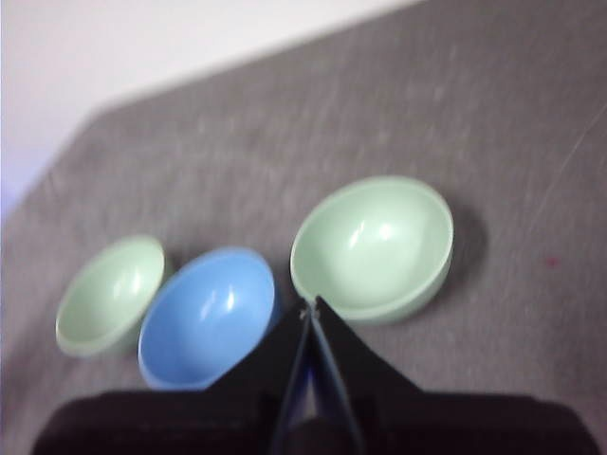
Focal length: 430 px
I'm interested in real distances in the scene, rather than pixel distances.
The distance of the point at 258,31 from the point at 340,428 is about 80.4 cm.
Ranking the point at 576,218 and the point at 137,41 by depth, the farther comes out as the point at 137,41.
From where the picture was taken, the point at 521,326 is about 30.6 cm away.
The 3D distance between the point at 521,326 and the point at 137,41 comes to 85.2 cm.
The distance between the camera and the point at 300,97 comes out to 64.0 cm.
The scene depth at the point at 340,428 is 8.5 cm.
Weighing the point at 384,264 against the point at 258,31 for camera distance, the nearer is the point at 384,264.
